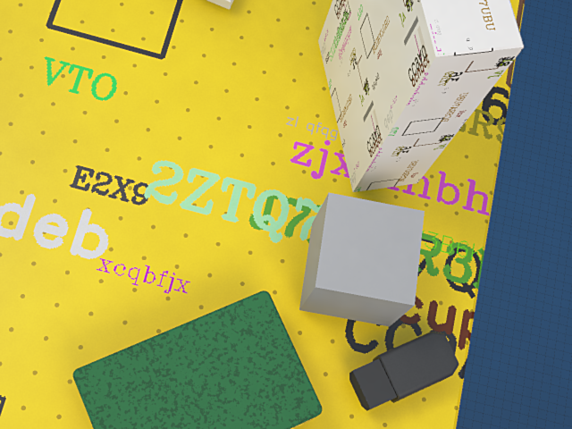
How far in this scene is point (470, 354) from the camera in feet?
4.412

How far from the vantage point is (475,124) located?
21.40 inches

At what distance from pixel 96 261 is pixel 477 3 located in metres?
0.233

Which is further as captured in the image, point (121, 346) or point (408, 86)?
point (121, 346)

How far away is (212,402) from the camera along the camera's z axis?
0.445m

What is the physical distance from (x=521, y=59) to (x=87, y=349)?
1195 millimetres

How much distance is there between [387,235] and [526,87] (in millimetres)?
1114

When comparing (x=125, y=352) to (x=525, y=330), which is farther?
(x=525, y=330)

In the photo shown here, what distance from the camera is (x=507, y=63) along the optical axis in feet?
1.281

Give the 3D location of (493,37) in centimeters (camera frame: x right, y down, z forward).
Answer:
(8.4, -7.1, 37.7)

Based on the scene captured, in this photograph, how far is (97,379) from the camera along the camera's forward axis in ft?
1.446

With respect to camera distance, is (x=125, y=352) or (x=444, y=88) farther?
(x=125, y=352)

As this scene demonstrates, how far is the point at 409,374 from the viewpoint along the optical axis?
473mm

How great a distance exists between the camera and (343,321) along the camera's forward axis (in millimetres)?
494

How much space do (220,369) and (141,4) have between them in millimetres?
220

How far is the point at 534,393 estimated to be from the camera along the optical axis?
1.340 m

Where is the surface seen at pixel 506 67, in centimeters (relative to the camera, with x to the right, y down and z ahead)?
(9.3, -6.2, 39.5)
